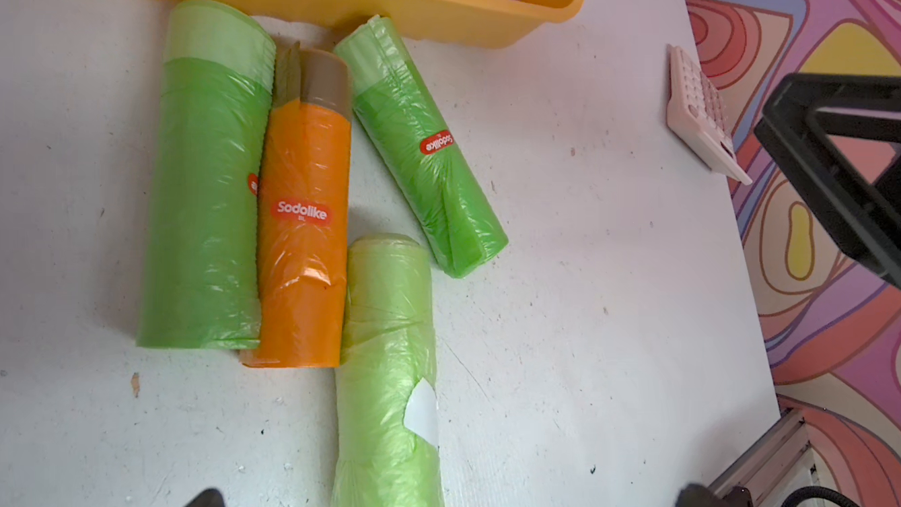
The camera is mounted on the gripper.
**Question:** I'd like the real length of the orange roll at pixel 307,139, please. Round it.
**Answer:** Roughly 0.14 meters.

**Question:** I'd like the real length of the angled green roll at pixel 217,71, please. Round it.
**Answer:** Roughly 0.15 meters.

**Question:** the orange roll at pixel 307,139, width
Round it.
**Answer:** Roughly 0.04 meters.

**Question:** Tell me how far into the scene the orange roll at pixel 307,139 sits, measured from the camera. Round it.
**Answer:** Roughly 0.21 meters.

